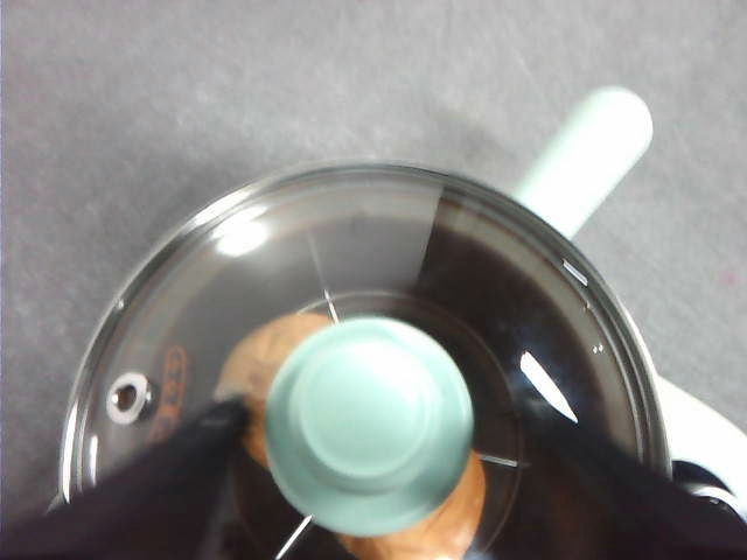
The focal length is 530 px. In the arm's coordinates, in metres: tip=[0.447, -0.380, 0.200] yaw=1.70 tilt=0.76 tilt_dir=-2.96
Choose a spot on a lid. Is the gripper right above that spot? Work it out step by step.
Lid: at (382, 306)
Spot straight below the gripper: (386, 407)
Offset right in the image ≈ -0.004 m
Offset up in the image ≈ 0.041 m
Image right, in the arm's axes = (cos(yaw), sin(yaw)) = (cos(1.70), sin(1.70)) = (-0.129, 0.992)
Image up, in the arm's axes = (-sin(yaw), cos(yaw)) = (-0.992, -0.129)
Move = offset right × image right + offset up × image up = -0.004 × (-0.129, 0.992) + 0.041 × (-0.992, -0.129) = (-0.040, -0.009) m
New position = tip + move = (0.447, -0.380) + (-0.040, -0.009) = (0.407, -0.389) m
Distance to move = √((-0.040)² + (-0.009)²) = 0.041 m
Lined up (within 0.02 m)? 0.041 ≥ 0.02, so no
